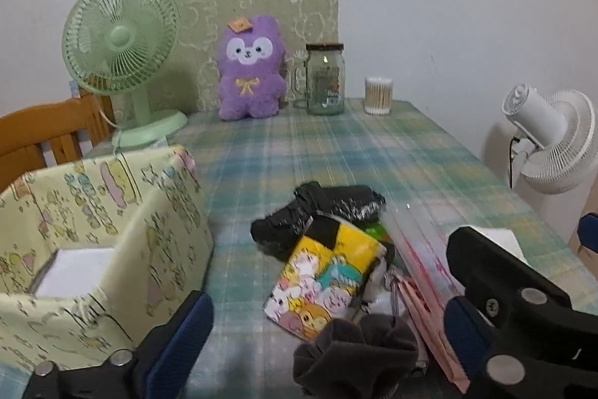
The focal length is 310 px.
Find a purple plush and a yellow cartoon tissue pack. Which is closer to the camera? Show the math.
Purple plush: at (249, 58), depth: about 52.0 cm
Yellow cartoon tissue pack: at (330, 264), depth: about 17.4 cm
Depths: 17.4 < 52.0
Closer: yellow cartoon tissue pack
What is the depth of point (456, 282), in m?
0.18
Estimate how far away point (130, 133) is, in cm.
49.7
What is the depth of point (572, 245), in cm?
102.2
